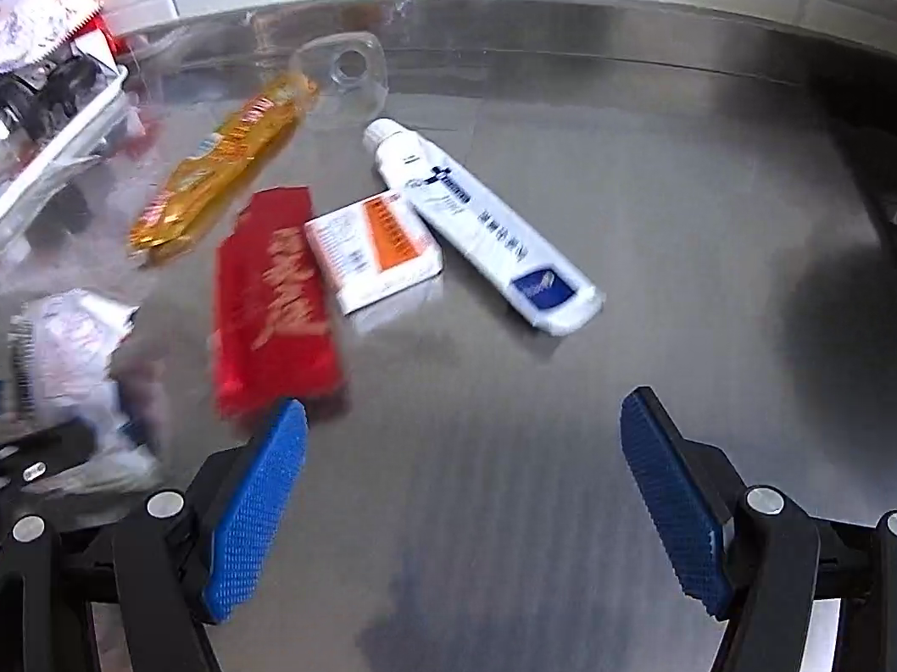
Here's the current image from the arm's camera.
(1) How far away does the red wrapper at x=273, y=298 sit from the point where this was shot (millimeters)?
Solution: Approximately 226mm
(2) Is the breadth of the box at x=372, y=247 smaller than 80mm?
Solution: Yes
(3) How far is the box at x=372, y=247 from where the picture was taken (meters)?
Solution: Approximately 0.237m
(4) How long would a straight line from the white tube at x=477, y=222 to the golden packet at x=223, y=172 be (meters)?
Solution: Approximately 0.169m
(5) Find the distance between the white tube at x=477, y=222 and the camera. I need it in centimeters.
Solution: Approximately 26.1cm
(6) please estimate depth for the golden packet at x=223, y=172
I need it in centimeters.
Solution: Approximately 30.2cm
